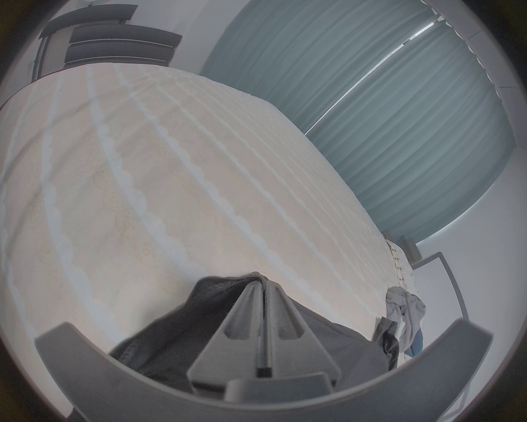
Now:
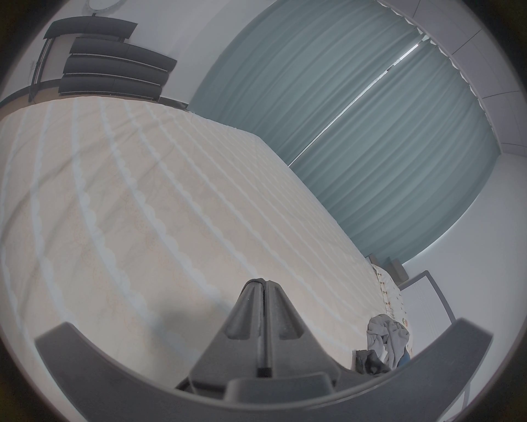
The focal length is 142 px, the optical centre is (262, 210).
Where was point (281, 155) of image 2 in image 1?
[297, 122]
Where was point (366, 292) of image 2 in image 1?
[382, 262]
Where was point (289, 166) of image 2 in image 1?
[305, 134]
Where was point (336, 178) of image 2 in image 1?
[353, 149]
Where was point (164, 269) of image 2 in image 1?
[187, 193]
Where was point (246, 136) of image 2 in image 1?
[261, 102]
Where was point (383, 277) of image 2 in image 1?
[398, 253]
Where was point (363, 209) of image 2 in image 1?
[379, 182]
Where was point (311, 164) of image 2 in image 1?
[327, 134]
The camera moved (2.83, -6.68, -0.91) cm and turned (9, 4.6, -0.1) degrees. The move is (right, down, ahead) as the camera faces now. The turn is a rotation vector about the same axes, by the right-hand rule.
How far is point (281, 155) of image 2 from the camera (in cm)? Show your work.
Match in image 1: (297, 122)
Lens distortion: too large to triangulate
Depth by eye ≈ 136.7 cm
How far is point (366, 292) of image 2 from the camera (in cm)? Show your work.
Match in image 1: (382, 262)
Lens distortion: too large to triangulate
Depth by eye ≈ 54.5 cm
